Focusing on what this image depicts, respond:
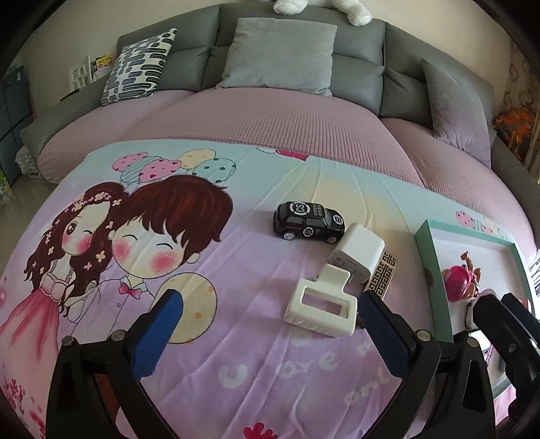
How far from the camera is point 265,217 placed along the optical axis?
215 mm

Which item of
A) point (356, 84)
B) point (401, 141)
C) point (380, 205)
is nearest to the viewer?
point (380, 205)

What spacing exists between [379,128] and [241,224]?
1.688ft

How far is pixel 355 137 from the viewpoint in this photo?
392 mm

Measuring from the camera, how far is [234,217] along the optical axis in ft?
0.693

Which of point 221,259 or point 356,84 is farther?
point 356,84

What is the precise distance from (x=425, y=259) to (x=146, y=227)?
30.8 centimetres

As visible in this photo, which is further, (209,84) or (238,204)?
(209,84)

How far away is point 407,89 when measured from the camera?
22.27 inches

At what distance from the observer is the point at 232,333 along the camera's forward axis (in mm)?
144

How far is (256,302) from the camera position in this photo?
0.161 meters

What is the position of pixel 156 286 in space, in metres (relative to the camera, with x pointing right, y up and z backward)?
(-0.101, -0.048, -0.161)

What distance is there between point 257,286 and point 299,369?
77mm

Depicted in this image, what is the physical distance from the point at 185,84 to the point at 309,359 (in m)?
1.066

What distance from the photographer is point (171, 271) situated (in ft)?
0.561

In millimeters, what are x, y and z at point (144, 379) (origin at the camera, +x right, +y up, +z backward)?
(-96, -114, -109)

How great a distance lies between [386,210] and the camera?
0.236m

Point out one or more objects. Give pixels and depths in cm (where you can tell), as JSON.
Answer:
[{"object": "tray", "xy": [435, 277], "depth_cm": 15.6}, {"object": "white charger plug", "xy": [357, 256], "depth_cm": 16.6}, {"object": "white hair clip", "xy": [321, 309]}, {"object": "grey cushion", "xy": [279, 55], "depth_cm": 52.0}, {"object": "black toy car", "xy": [308, 221], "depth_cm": 18.8}, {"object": "gold-patterned box", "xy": [383, 275], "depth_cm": 16.8}]
